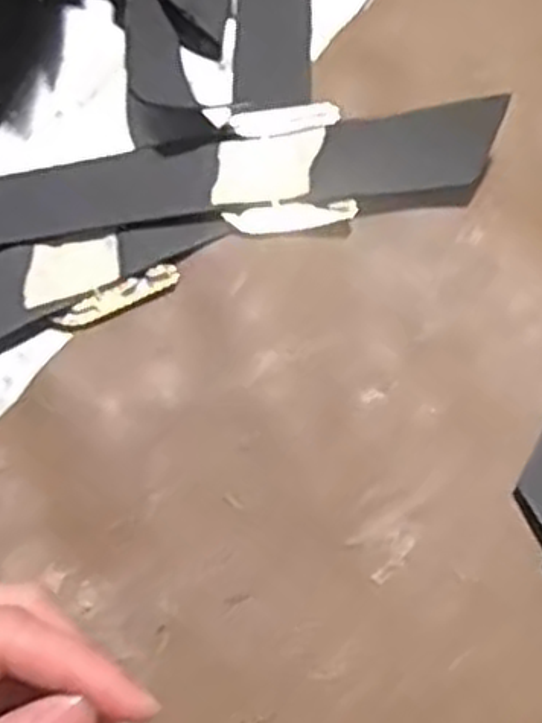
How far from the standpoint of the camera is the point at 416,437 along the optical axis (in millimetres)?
346

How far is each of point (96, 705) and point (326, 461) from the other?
118 millimetres

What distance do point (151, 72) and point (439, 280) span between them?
133 mm

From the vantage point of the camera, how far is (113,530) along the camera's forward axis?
1.096 ft

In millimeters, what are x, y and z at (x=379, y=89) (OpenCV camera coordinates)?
(42, -106, 388)

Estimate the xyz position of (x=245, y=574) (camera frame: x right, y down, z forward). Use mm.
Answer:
(-8, 71, 332)

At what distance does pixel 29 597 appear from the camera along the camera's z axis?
0.277 m

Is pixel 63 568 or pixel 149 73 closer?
pixel 63 568

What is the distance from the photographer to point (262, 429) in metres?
0.346

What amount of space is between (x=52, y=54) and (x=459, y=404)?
0.682 ft

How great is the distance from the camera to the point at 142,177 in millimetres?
368

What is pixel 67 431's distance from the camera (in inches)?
13.53

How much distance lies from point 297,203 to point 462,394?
0.092 metres

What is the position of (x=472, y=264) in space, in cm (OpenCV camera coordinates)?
(7.4, -3.6, 36.6)

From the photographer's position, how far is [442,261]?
1.200 feet

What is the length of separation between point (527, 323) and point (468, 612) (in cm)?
10.5

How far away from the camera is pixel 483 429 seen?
347mm

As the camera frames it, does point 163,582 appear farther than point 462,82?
No

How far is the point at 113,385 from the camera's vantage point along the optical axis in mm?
349

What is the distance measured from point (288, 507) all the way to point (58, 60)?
197 millimetres
